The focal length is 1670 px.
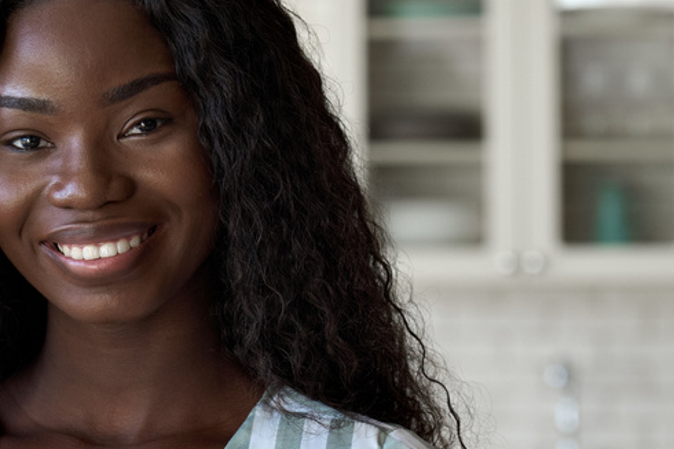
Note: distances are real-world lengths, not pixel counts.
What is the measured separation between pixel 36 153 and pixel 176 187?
12cm

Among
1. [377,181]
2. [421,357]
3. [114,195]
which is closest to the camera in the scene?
[114,195]

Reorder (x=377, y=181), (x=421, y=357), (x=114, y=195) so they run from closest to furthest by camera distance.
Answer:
(x=114, y=195)
(x=421, y=357)
(x=377, y=181)

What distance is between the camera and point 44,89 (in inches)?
53.6

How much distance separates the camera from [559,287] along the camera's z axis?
4.73 meters

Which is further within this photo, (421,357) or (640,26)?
(640,26)

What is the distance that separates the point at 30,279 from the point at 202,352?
0.18m

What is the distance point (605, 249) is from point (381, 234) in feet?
9.31

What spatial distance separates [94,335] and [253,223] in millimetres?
174

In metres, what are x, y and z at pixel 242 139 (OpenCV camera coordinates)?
(-0.08, -0.07, 1.40)

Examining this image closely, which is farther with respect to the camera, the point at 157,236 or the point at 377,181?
the point at 377,181

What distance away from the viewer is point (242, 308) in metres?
1.48

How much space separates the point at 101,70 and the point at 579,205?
3.19 m

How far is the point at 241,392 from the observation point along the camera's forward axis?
1.50m

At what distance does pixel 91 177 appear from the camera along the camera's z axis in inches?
52.2

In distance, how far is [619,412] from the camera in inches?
186

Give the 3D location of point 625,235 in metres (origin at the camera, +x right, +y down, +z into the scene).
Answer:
(0.75, 0.03, 4.43)

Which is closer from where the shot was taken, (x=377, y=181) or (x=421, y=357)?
(x=421, y=357)

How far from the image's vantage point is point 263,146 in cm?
142

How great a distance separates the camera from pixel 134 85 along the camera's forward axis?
1.36 m

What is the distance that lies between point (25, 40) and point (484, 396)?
3.45 meters

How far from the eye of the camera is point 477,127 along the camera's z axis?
442 centimetres

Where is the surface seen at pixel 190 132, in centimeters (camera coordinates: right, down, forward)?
(-12, -8, 139)
